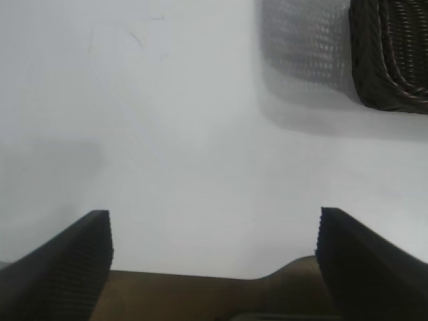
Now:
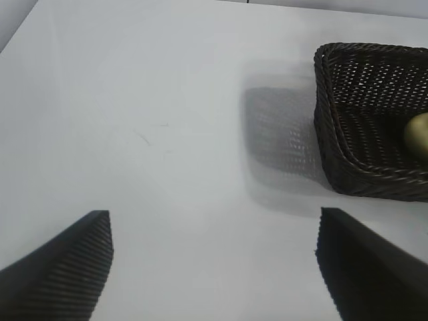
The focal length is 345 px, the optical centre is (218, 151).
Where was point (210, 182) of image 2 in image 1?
[216, 95]
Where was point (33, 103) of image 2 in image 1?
out of view
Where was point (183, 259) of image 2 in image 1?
[185, 186]
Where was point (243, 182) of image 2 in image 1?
[254, 95]
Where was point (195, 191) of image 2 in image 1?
[198, 106]
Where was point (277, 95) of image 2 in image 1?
out of view
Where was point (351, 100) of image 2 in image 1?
out of view
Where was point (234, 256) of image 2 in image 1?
[241, 183]
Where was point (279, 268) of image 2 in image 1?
[290, 196]
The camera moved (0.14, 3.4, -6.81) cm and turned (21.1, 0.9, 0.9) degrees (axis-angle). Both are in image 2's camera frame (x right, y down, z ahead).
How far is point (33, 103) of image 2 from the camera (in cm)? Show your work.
In image 1: out of view, so can't triangulate
Depth by eye ≈ 46.4 cm
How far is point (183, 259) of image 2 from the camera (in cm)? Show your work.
In image 1: (185, 186)
Lens distortion: small
Without the rotation = (185, 186) rotated by (-21.1, -0.9, -0.9) degrees = (177, 327)
Parallax in y = 327 − 259 = 68 px
Pixels from centre = 327 − 151 = 176 px
Depth = (focal length × move down − pixels from centre × move ahead) ÷ parallax = (345 × 3.4 − 176 × (-6.81)) ÷ 68 = (1173 − (-1198.56)) ÷ 68 = 2371.56 ÷ 68 = 34.9 cm
